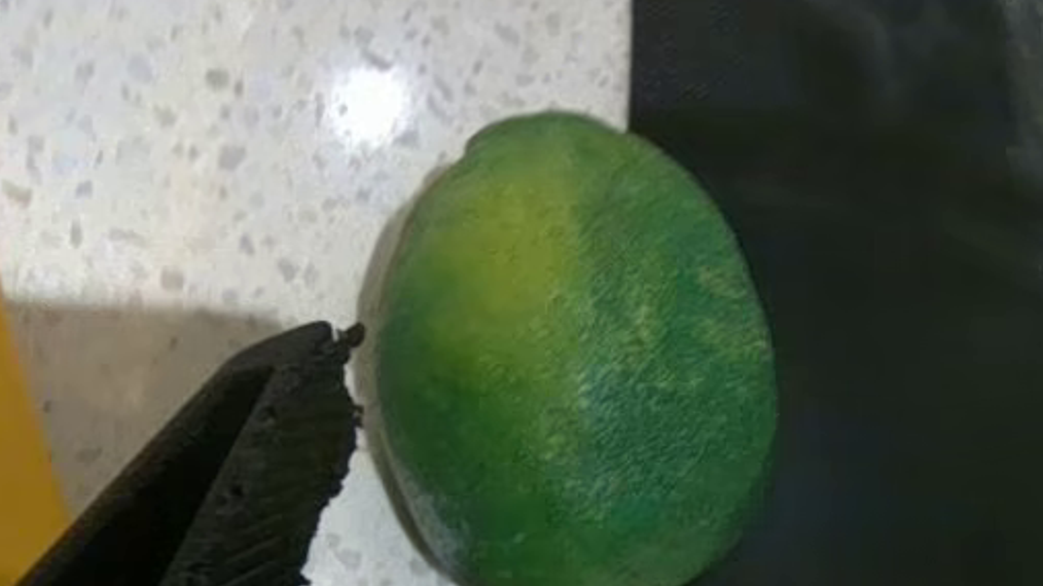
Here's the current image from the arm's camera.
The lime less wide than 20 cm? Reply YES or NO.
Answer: YES
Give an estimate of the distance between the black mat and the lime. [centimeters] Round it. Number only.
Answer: 16
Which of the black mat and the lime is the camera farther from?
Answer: black mat
